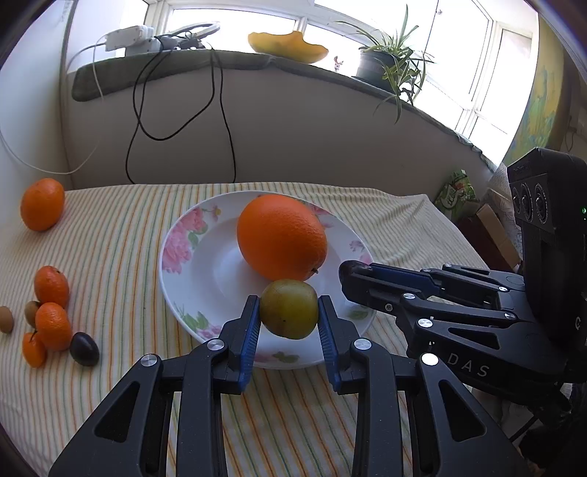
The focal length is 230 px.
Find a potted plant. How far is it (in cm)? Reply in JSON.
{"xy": [390, 65], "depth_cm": 33.6}
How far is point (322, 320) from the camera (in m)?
0.099
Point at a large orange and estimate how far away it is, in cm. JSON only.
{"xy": [282, 239], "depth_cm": 15.0}
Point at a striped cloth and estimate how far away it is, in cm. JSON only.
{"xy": [288, 426], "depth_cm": 10.6}
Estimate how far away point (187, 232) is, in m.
0.175
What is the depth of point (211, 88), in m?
0.327
